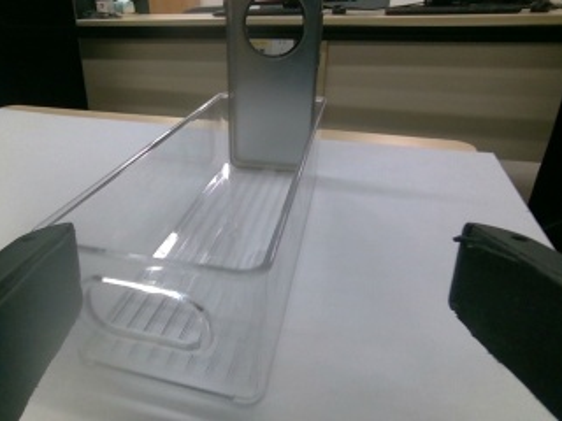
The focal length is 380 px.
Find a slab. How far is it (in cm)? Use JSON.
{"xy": [271, 86], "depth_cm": 33.6}
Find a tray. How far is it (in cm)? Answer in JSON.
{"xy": [148, 165], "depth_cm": 23.9}
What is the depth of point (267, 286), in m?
0.136
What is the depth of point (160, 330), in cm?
20.2
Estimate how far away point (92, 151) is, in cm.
43.9
